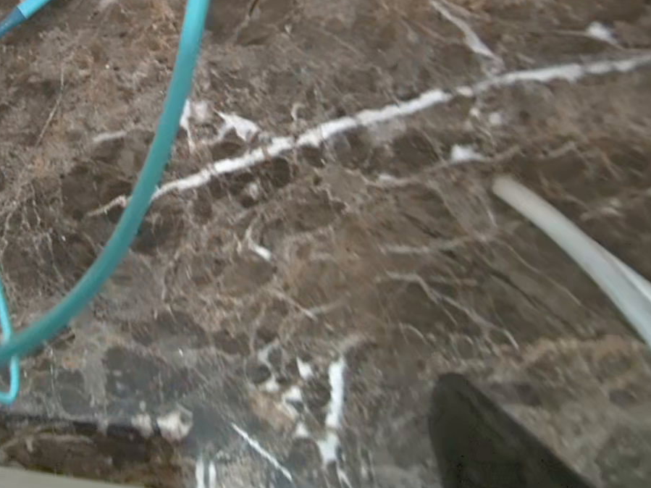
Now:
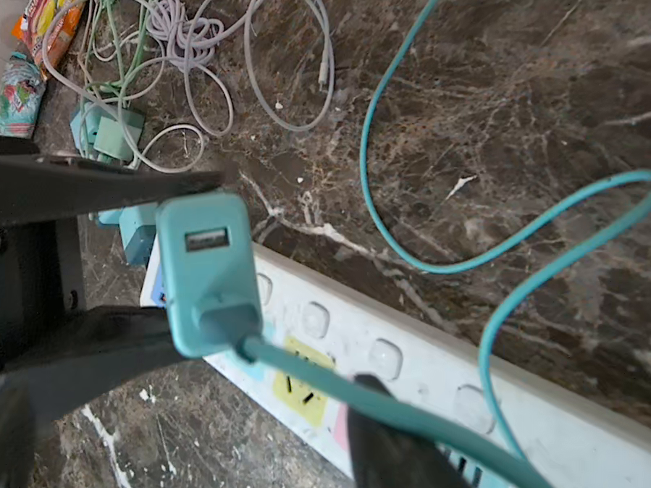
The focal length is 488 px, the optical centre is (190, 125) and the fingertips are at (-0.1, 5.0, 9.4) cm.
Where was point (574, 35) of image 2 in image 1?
[58, 134]
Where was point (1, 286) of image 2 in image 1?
out of view
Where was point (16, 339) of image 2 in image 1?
out of view
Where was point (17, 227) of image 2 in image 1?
out of view
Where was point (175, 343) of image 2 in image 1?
out of view
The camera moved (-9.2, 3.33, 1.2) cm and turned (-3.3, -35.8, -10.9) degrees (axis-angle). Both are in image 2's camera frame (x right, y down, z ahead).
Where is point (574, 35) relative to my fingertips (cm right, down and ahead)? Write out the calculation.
Match in image 1: (58, 134)
Lens distortion: small
Corrected for the turn = (58, 134) rotated by (3.3, 35.8, 10.9) degrees = (376, 110)
Shift in x = 376 - 574 = -198 px
Pixels from centre = 376 - 190 = 186 px
Depth = (focal length · move right - pixels from centre · move ahead) / shift = (488 · (-9.2) - 186 · 1.2) / (-198) = (-4489.6 - 223.2) / (-198) = -4712.8 / (-198) = 23.8 cm
Right of the camera ≈ 18.8 cm
Down from the camera ≈ -4.1 cm
From the fingertips = (right, down, depth) - fingertips = (18.8, -4.1, 23.8) - (-0.1, 5.0, 9.4) = (18.9, -9.1, 14.4) cm
Would closing now pinch that exact spot? no
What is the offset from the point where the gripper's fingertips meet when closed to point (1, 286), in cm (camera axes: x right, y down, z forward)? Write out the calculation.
Match in image 1: out of view, so can't triangulate
Depth by eye ≈ 16.3 cm
Right of the camera ≈ -6.3 cm
Down from the camera ≈ 5.0 cm
From the fingertips = (right, down, depth) - fingertips = (-6.3, 5.0, 16.3) - (-0.1, 5.0, 9.4) = (-6.2, 0.0, 6.9) cm
Would closing now pinch that exact spot? no
